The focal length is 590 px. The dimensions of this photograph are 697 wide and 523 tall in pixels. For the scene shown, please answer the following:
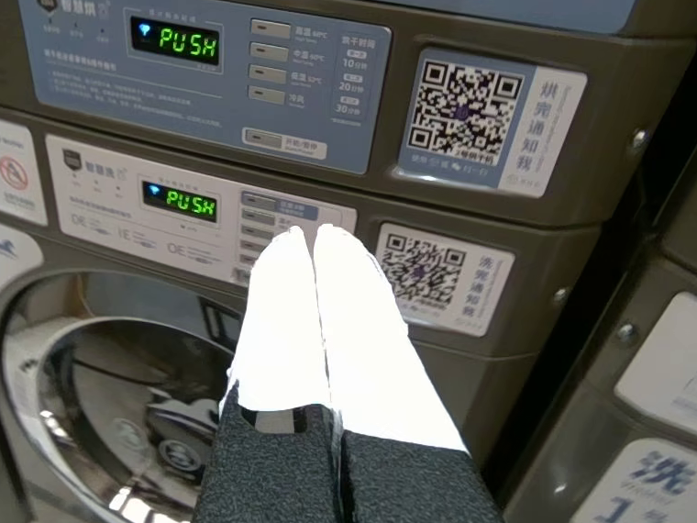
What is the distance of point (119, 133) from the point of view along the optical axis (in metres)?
0.462

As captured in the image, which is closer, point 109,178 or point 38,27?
point 38,27

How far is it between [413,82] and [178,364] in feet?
1.335

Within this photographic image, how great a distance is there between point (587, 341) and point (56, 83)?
0.486 meters

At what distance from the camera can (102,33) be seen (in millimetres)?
414

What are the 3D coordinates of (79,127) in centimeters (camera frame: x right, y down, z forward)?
(-22.4, -11.2, 47.0)

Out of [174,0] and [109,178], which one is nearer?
[174,0]

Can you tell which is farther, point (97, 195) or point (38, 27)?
point (97, 195)

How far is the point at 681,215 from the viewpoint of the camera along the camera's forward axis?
1.374ft

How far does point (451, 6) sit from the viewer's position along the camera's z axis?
14.30 inches

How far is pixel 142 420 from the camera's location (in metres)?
0.718

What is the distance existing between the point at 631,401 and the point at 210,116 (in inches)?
15.22

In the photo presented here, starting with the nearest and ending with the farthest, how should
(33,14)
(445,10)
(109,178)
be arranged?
(445,10) < (33,14) < (109,178)

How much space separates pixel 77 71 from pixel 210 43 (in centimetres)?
11.7

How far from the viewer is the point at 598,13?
35.7 cm

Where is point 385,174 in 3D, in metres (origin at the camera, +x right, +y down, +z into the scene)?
(0.024, -0.062, 0.437)

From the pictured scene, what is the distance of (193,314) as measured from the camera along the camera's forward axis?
22.71 inches

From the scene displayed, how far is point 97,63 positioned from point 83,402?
0.478 m

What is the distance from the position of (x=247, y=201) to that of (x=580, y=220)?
9.62 inches

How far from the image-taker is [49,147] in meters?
0.490

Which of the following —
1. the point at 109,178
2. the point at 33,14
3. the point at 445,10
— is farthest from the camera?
the point at 109,178

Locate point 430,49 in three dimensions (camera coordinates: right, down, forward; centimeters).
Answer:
(4.9, -13.1, 38.1)

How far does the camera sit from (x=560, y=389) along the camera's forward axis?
0.556m
